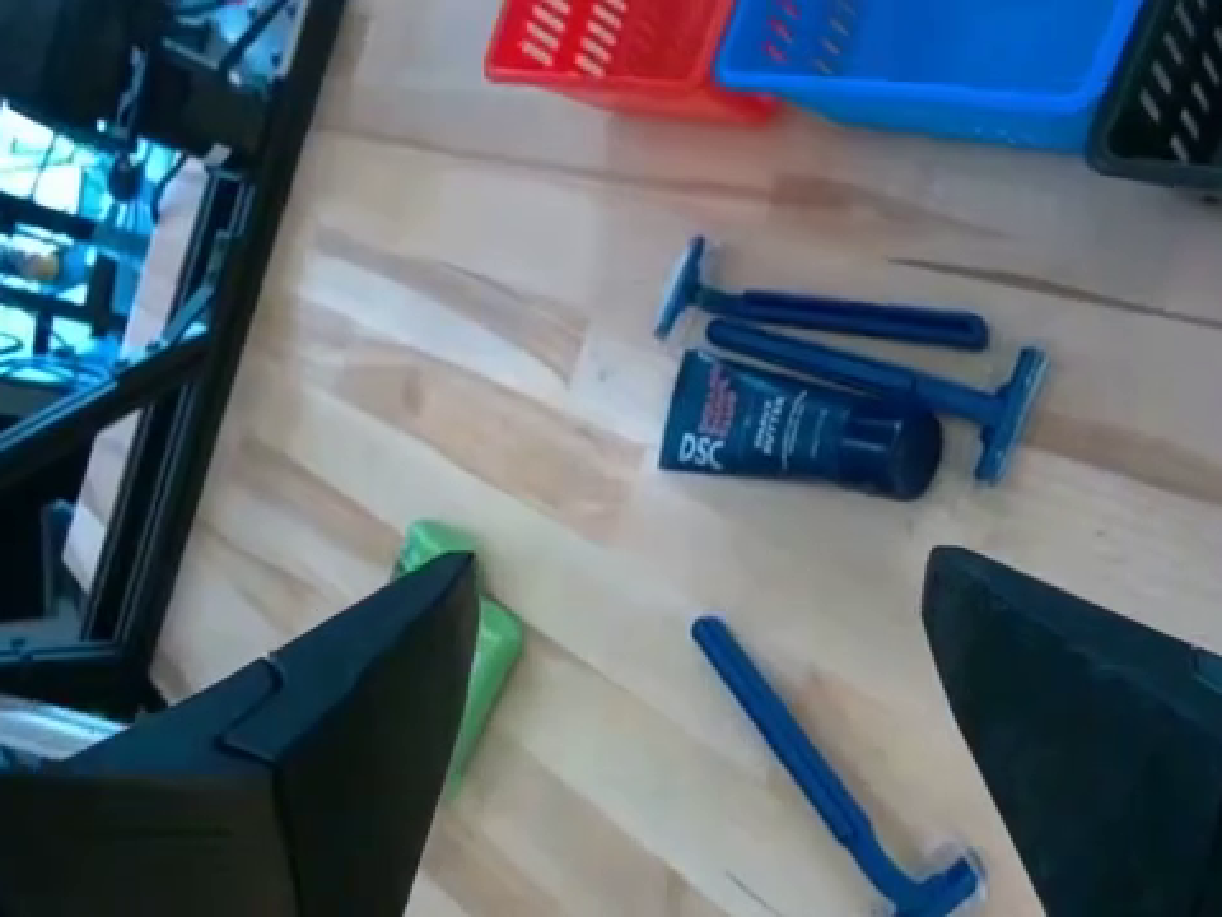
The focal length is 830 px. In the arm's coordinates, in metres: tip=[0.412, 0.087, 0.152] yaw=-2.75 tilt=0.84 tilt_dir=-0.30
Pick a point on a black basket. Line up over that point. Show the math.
Black basket: pixel (1207, 128)
Where the gripper would land: (1054, 585)
Gap right in the image ≈ 0.046 m
Gap up in the image ≈ 0.119 m
Image right, in the arm's axes = (cos(yaw), sin(yaw)) = (cos(-2.75), sin(-2.75)) = (-0.924, -0.382)
Image up, in the arm's axes = (-sin(yaw), cos(yaw)) = (0.382, -0.924)
Move = gap right × image right + gap up × image up = 0.046 × (-0.924, -0.382) + 0.119 × (0.382, -0.924) = (0.003, -0.128) m
Target = tip + move = (0.412, 0.087) + (0.003, -0.128) = (0.415, -0.041) m
Length of the move = √(0.003² + (-0.128)²) = 0.128 m
Lined up to begin with (within 0.02 m)? 0.128 ≥ 0.02, so no
